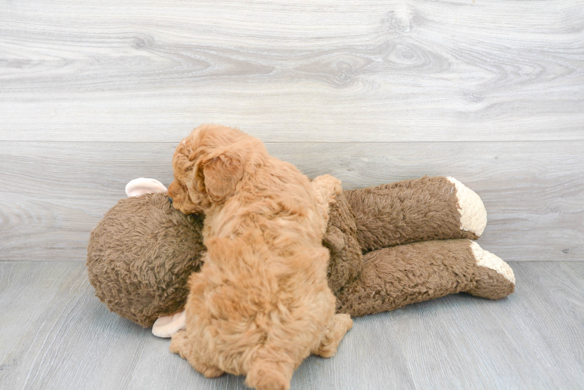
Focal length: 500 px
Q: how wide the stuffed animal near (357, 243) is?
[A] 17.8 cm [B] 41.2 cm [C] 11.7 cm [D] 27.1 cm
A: A
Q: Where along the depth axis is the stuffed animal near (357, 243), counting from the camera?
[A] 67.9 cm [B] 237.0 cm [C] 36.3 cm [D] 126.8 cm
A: A
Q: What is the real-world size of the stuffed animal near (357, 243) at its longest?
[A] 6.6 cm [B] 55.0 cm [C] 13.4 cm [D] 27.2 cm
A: B
